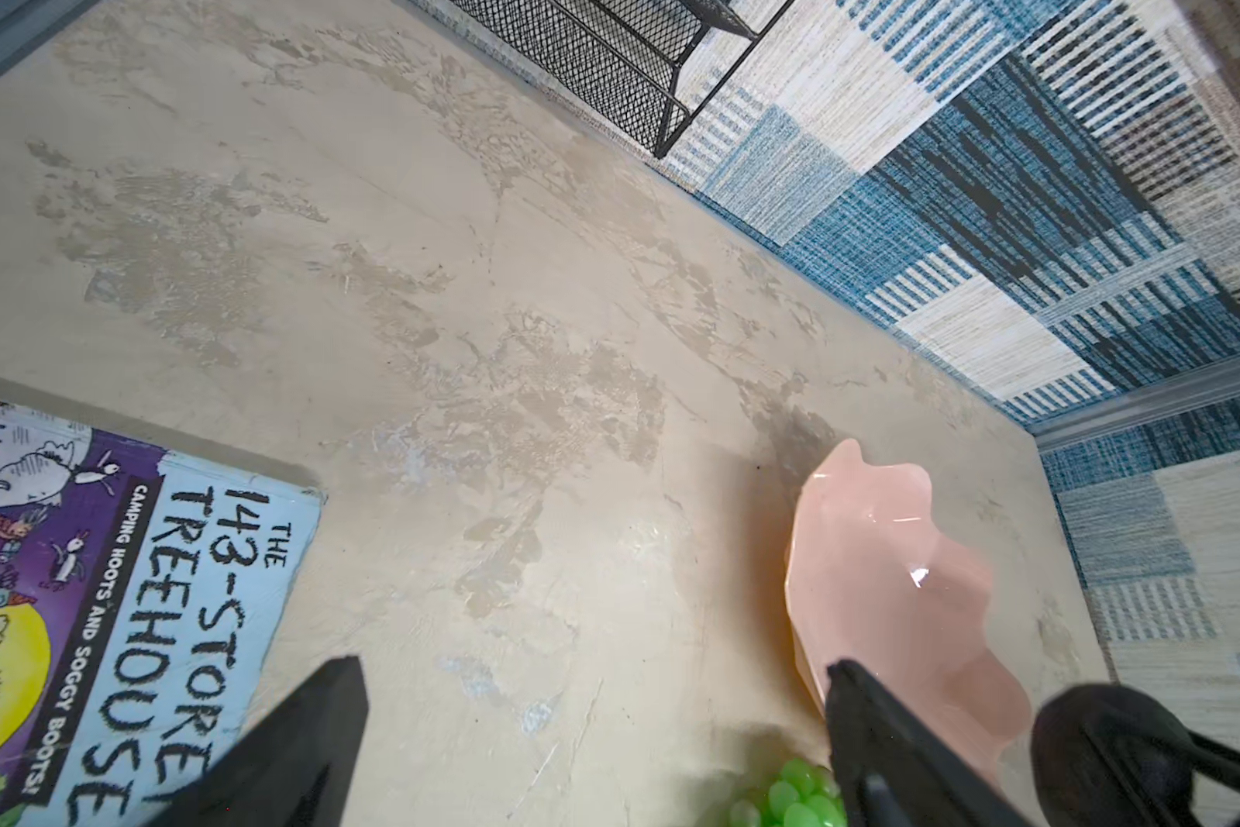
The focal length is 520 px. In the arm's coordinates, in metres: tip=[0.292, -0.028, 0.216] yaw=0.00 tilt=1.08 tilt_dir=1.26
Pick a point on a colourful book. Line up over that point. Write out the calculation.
Colourful book: pixel (79, 626)
Where the gripper would land: (371, 710)
Offset right in the image: about -0.110 m
Offset up in the image: about 0.025 m
Image right, in the arm's axes = (cos(yaw), sin(yaw)) = (cos(0.00), sin(0.00)) = (1.000, 0.000)
Image up, in the arm's axes = (-sin(yaw), cos(yaw)) = (0.000, 1.000)
Move = offset right * image right + offset up * image up = -0.110 * (1.000, 0.000) + 0.025 * (0.000, 1.000) = (-0.110, 0.025) m
Target = tip + move = (0.292, -0.028) + (-0.110, 0.025) = (0.182, -0.003) m
Length of the move = sqrt((-0.110)^2 + 0.025^2) = 0.113 m
Lined up before the move (within 0.02 m)? 0.113 >= 0.02, so no
